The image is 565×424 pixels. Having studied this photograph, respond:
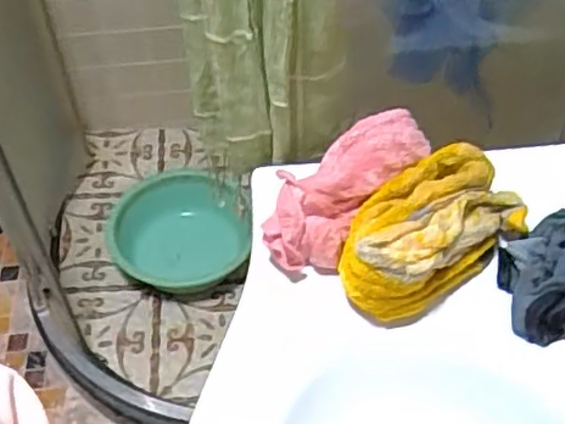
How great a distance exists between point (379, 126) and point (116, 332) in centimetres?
113.3

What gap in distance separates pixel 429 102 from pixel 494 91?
21.5 centimetres

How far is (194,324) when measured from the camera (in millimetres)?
1685

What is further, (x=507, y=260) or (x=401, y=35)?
(x=401, y=35)

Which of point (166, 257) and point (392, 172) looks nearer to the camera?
point (392, 172)

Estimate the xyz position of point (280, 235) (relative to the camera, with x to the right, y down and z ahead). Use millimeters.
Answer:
(-2, 21, 622)

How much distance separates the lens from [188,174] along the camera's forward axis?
1.871m

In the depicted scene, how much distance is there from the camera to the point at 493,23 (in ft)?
2.836

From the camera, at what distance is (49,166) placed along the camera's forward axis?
192.4 cm

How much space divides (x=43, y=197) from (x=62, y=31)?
0.468 metres

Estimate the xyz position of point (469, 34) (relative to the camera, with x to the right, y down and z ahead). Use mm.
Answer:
(224, -213, 871)

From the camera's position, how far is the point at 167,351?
63.89 inches

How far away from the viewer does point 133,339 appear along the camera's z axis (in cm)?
164.8

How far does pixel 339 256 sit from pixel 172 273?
1097mm

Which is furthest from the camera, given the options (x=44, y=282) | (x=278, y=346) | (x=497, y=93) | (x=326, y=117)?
(x=44, y=282)

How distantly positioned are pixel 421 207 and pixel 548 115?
55.7 centimetres

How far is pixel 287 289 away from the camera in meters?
0.636

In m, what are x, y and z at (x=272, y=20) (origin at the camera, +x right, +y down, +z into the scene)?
(-0.009, -0.174, 0.651)

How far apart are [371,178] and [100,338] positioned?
3.735 feet

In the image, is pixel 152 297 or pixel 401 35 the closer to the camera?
pixel 401 35

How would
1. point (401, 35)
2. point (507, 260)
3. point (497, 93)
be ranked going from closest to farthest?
point (507, 260) < point (401, 35) < point (497, 93)

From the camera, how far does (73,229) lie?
1.916 m

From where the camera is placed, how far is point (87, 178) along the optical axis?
2.019m
